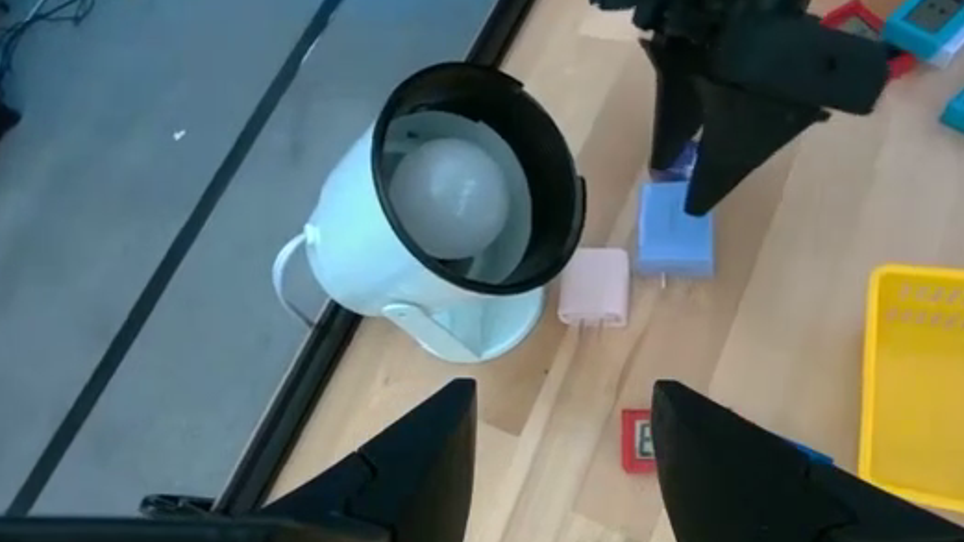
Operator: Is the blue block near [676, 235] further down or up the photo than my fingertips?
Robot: The blue block near [676, 235] is further up in the photo.
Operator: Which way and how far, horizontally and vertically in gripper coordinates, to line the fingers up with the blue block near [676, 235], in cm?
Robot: The gripper should go 9.3 cm to the right and 3.3 cm down.
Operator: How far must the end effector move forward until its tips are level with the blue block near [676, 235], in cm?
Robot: About 26.4 cm, forward only.
